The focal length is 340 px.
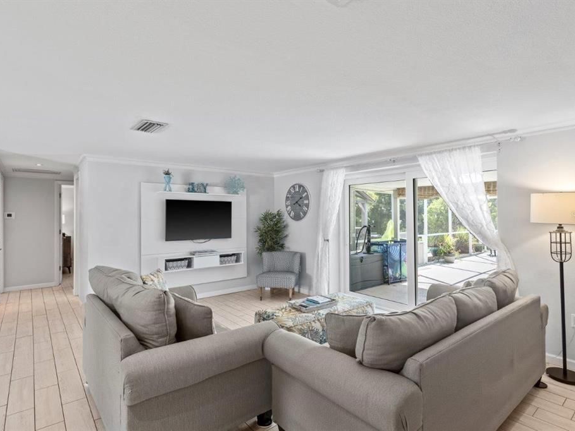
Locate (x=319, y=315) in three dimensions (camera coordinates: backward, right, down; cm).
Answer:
(-329, 31, 98)

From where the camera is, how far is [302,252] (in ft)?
19.8

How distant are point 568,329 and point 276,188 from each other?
4.83 meters

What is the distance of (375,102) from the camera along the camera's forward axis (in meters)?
2.56

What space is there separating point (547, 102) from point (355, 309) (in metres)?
2.46

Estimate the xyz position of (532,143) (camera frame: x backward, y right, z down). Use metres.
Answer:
(-3.30, 2.45, -0.72)

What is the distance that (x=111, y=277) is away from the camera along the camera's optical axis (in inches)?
98.1

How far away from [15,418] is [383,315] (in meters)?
2.59

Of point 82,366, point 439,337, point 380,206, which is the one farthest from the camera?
point 380,206

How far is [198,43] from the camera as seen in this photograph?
5.62 feet

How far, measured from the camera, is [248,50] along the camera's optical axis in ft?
5.87

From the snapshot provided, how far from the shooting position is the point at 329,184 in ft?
17.7

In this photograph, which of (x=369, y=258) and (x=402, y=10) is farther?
(x=369, y=258)

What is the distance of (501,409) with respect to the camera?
203 centimetres

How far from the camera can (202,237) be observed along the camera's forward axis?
5.66 meters

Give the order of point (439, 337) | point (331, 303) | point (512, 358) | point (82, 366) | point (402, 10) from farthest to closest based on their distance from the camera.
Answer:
point (331, 303) > point (82, 366) > point (512, 358) > point (439, 337) > point (402, 10)

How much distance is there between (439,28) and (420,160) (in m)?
2.75

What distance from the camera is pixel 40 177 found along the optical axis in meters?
6.72

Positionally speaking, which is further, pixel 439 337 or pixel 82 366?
pixel 82 366

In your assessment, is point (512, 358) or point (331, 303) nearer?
point (512, 358)

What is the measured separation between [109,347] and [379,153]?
378 cm

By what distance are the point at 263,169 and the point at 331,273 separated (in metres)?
2.18

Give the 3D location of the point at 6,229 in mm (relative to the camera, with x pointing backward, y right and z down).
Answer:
(-6454, -5284, 268)
